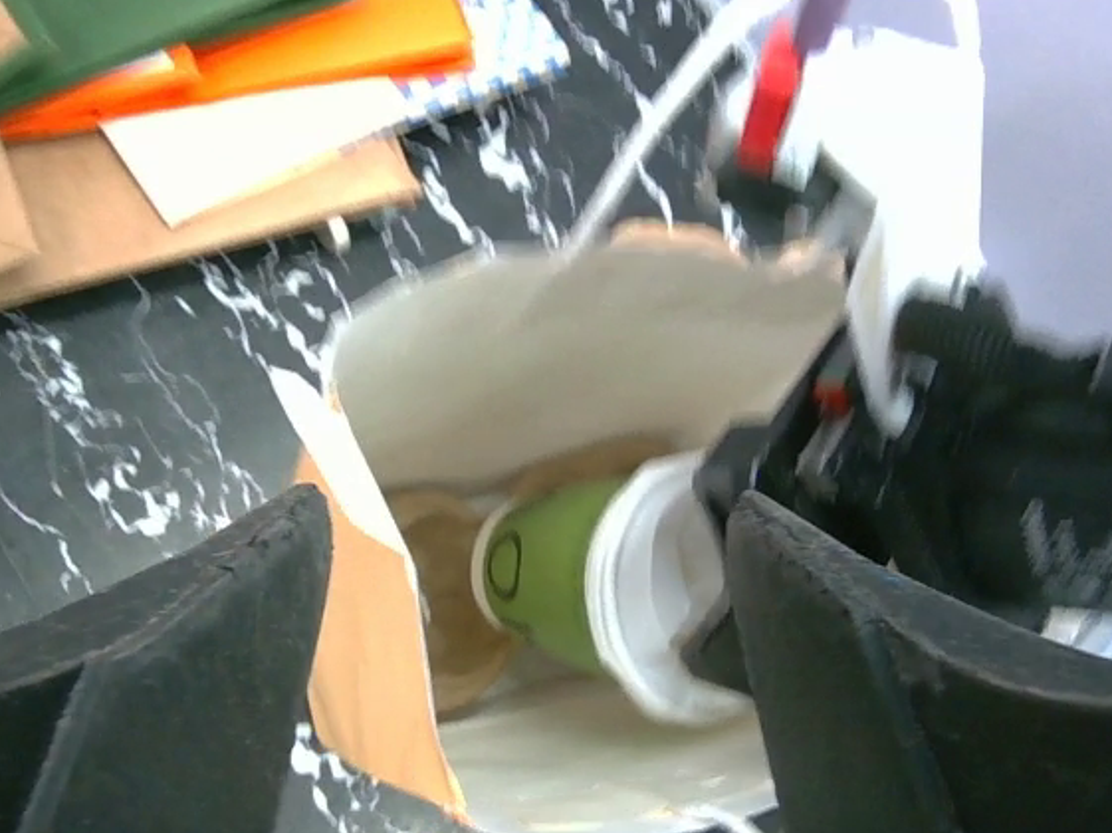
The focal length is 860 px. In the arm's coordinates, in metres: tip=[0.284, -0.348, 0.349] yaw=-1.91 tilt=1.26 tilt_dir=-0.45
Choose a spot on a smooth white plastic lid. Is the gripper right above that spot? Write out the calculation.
Smooth white plastic lid: pixel (657, 558)
Spot straight below the gripper: (319, 655)
Error right in the picture ~ 0.079 m
Error up in the picture ~ 0.014 m
Picture right, in the arm's axes = (cos(yaw), sin(yaw)) = (cos(-1.91), sin(-1.91)) = (-0.333, -0.943)
Picture up, in the arm's axes = (-sin(yaw), cos(yaw)) = (0.943, -0.333)
Move = error right * picture right + error up * picture up = 0.079 * (-0.333, -0.943) + 0.014 * (0.943, -0.333) = (-0.013, -0.079) m
Goal = tip + move = (0.284, -0.348) + (-0.013, -0.079) = (0.271, -0.427) m
Length of the move = sqrt((-0.013)**2 + (-0.079)**2) = 0.080 m
Lined up (within 0.02 m)? 0.080 >= 0.02, so no
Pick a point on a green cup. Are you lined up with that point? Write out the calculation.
Green cup: pixel (534, 538)
Spot straight below the gripper: (319, 655)
Error right in the picture ~ 0.058 m
Error up in the picture ~ 0.031 m
Picture right, in the arm's axes = (cos(yaw), sin(yaw)) = (cos(-1.91), sin(-1.91)) = (-0.333, -0.943)
Picture up, in the arm's axes = (-sin(yaw), cos(yaw)) = (0.943, -0.333)
Move = error right * picture right + error up * picture up = 0.058 * (-0.333, -0.943) + 0.031 * (0.943, -0.333) = (0.010, -0.065) m
Goal = tip + move = (0.284, -0.348) + (0.010, -0.065) = (0.294, -0.413) m
Length of the move = sqrt(0.010**2 + (-0.065)**2) = 0.066 m
Lined up (within 0.02 m)? 0.066 >= 0.02, so no
